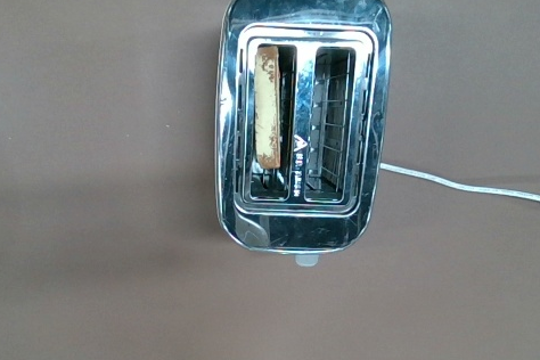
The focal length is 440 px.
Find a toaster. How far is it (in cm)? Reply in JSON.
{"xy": [305, 41], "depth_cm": 38.3}
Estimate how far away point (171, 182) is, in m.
0.598
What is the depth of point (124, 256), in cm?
62.4
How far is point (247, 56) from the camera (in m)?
0.389
